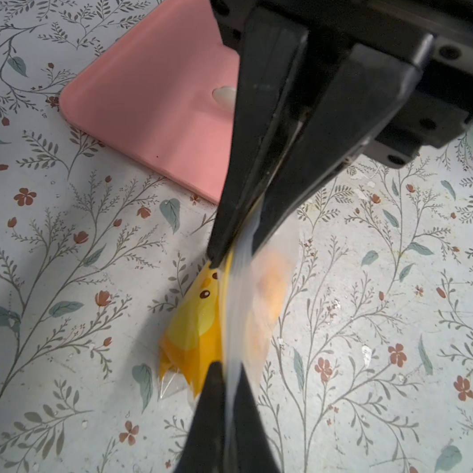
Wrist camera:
Measured only along the gripper's pointing direction, how far away from the fingertips is the pink tray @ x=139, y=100? Answer: 28.0 cm.
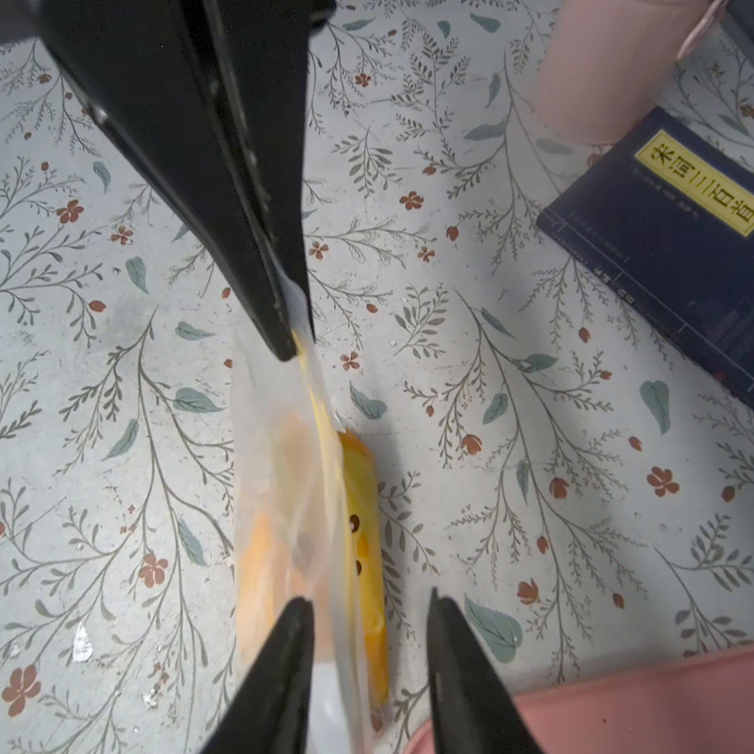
Measured only along the gripper's pointing direction, how far away from the fingertips is the blue book? Answer: 21.8 cm.
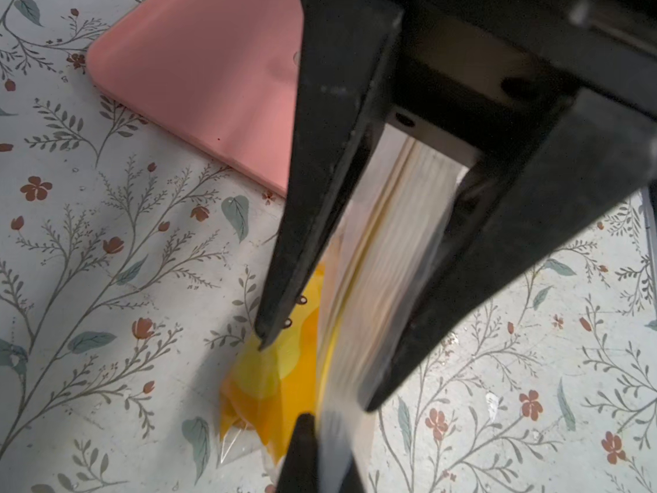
Measured only along the gripper's pointing direction, how far away from the fingertips is the pink tray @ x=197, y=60? Answer: 28.0 cm.
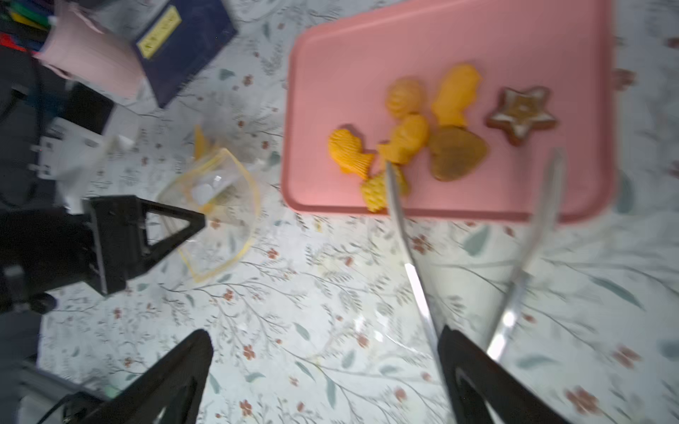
Measured only along the gripper's pointing direction, how far away from the fingertips is the pink tray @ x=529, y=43? Answer: 20.0 cm.
